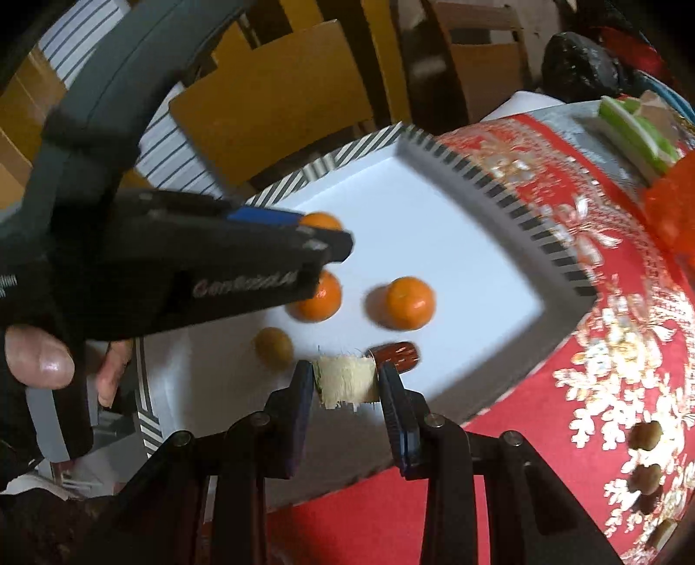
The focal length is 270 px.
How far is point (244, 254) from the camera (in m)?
0.061
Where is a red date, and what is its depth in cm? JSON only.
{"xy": [398, 354], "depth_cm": 14.7}
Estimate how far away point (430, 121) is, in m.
0.649
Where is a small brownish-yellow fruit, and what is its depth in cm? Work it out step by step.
Location: (274, 343)
Edge pixels: (265, 327), (284, 370)
Apparent size = √((284 - 265)² + (370 - 327)²) = 47 px
Physical size ≈ 3.1 cm
Depth = focal length × physical size / apparent size = 270 × 3.1 / 47 = 17.8 cm
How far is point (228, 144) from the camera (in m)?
0.448
